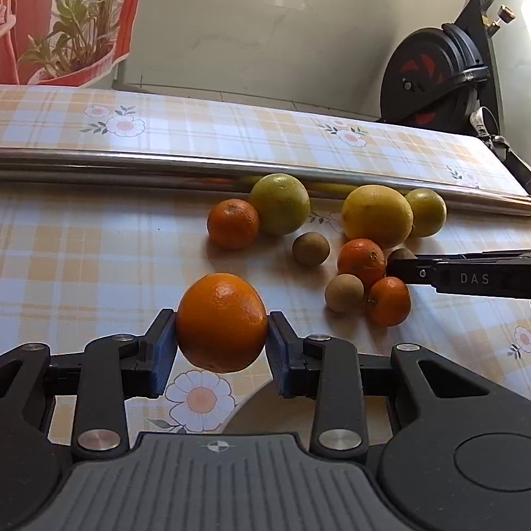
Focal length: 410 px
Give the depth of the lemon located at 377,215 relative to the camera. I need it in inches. It's roughly 12.1 in from the lens.
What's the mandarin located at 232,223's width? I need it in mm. Around 38 mm, I'd say.
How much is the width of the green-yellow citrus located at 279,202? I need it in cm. About 4.2 cm across.
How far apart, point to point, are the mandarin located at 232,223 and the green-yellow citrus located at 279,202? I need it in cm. approx 4.0 cm
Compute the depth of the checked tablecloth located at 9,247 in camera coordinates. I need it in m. About 0.260 m.
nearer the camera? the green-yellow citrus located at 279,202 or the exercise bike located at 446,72 That would be the green-yellow citrus.
